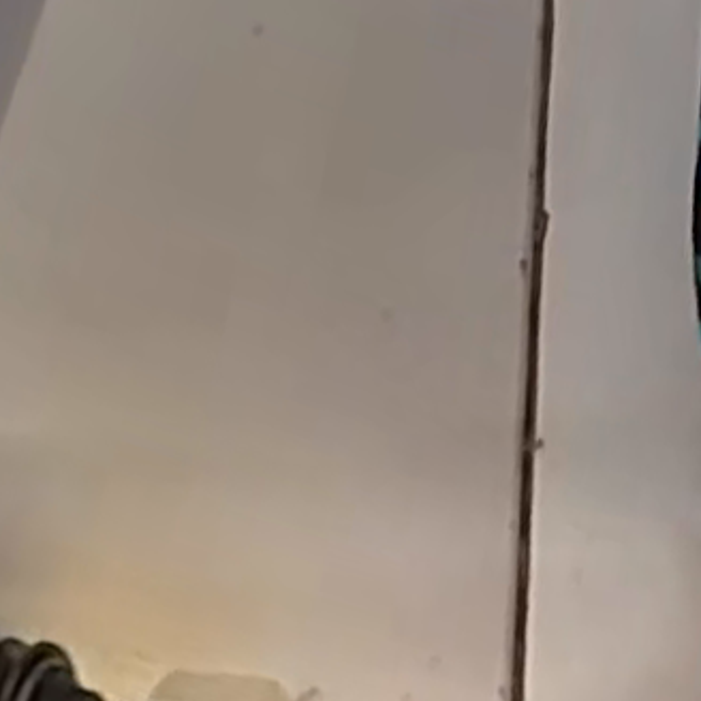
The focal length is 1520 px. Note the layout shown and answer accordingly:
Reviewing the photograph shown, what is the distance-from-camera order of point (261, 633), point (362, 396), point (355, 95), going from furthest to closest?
point (355, 95) > point (362, 396) > point (261, 633)

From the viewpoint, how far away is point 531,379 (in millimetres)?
298

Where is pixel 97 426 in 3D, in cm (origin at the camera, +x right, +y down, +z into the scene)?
(-5.0, 1.5, 30.7)

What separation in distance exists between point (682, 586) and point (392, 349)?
7.7cm

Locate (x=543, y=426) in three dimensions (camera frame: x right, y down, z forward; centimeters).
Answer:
(3.7, 1.5, 29.2)

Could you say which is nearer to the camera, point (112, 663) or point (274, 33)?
point (112, 663)

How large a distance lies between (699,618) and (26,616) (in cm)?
12.3

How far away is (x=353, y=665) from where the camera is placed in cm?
27.7

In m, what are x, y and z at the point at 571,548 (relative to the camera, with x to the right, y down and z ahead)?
(0.041, 0.037, 0.283)

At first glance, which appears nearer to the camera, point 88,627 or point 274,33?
point 88,627

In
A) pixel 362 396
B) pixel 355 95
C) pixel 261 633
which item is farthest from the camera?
pixel 355 95

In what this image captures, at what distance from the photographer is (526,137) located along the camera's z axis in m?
0.322

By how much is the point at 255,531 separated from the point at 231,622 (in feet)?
0.068

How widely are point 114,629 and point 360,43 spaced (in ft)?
0.464

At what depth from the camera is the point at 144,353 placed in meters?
0.314

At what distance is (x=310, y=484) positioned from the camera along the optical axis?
30.0 centimetres

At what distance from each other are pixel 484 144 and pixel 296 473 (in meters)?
0.081

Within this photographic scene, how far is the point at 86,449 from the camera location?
12.00 inches

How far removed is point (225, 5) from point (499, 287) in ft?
0.310

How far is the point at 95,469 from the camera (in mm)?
303

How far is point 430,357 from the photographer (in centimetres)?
30.5

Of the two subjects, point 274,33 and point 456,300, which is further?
point 274,33

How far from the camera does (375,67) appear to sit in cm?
34.0
